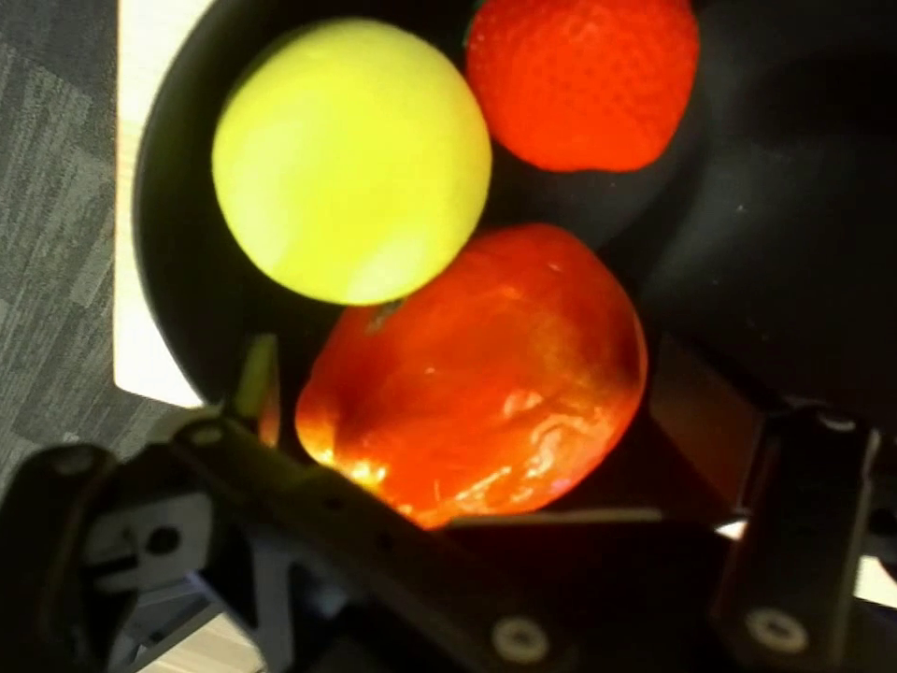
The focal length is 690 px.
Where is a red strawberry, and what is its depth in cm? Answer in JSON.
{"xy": [582, 85], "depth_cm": 13.0}
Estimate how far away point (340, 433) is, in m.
0.156
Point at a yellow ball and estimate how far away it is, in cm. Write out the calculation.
Position in the image: (352, 163)
Opposite edges: (253, 263), (452, 63)
Size in pixels = √((452 − 253)² + (263 − 63)²) = 282 px
Actual size ≈ 5.6 cm
Distance = focal length × actual size ÷ size in pixels = 690 × 5.6 ÷ 282 = 13.7 cm
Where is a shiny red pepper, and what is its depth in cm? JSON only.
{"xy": [484, 383], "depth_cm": 14.2}
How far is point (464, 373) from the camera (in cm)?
14.4
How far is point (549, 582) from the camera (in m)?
0.083
